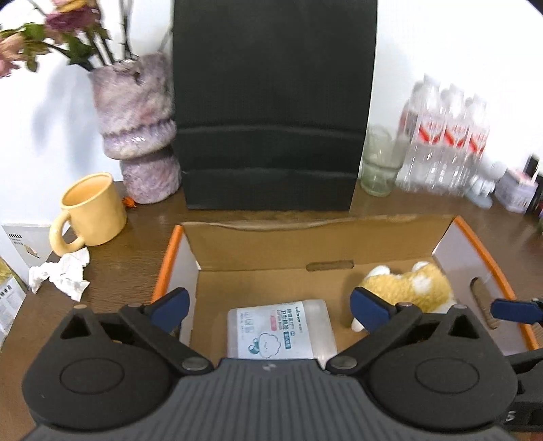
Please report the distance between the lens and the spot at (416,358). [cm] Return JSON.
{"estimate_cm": 5.5}
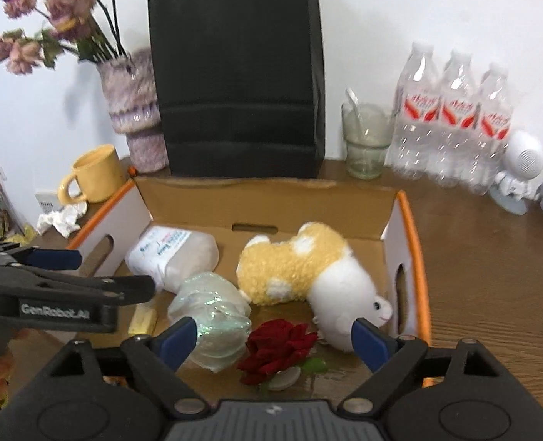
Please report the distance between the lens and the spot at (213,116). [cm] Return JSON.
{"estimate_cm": 41.4}
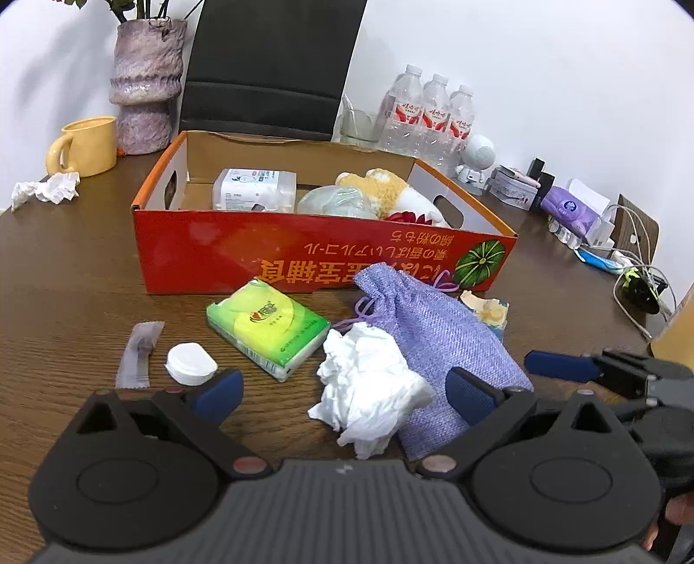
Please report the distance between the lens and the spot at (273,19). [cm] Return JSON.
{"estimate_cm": 36.0}
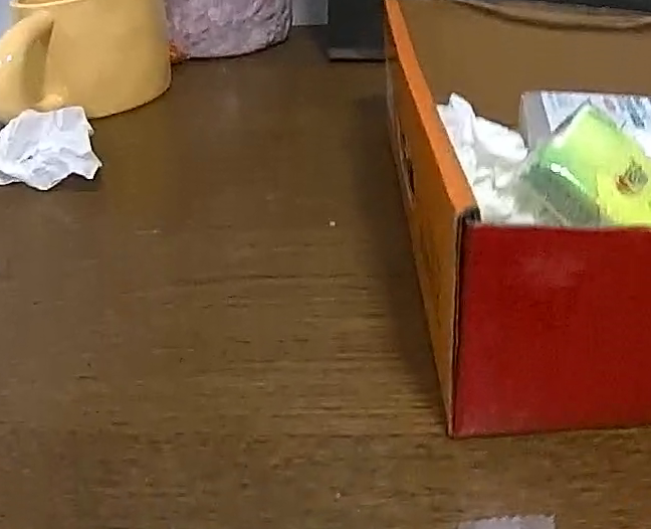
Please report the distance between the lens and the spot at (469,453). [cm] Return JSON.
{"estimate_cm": 20.4}
